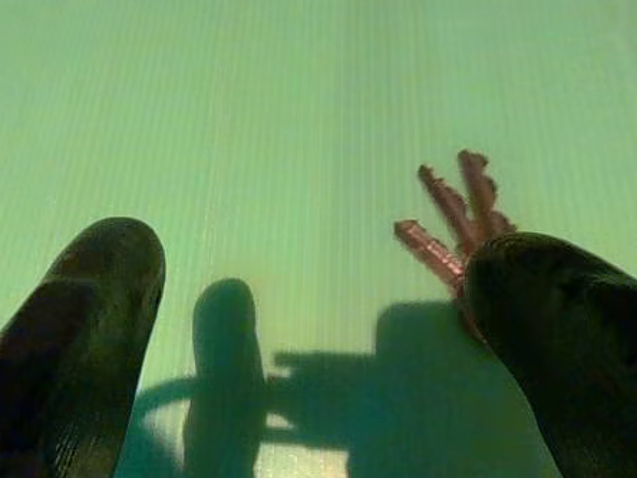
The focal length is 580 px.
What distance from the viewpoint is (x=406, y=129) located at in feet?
0.591

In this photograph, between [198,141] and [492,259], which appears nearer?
[492,259]

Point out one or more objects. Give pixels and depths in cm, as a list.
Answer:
- keys (452, 216): 16.4 cm

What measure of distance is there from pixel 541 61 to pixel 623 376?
0.484 feet

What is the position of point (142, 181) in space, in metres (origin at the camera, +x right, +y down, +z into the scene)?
(-0.055, -0.018, 0.179)

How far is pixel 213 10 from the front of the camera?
0.695ft

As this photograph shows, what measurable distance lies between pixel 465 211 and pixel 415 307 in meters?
0.032

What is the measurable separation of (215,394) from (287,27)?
0.130 m

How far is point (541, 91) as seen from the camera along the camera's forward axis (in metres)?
0.187

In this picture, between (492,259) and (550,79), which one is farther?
(550,79)

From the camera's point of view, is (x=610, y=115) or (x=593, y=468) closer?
(x=593, y=468)

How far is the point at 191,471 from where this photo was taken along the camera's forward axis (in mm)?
139

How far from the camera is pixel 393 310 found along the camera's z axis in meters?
0.152

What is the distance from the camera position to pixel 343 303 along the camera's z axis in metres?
0.154

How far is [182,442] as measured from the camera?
0.142 m

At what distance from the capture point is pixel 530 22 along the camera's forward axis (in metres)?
0.201

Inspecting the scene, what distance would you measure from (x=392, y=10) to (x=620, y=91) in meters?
0.079

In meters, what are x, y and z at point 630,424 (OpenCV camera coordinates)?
(0.036, 0.022, 0.070)
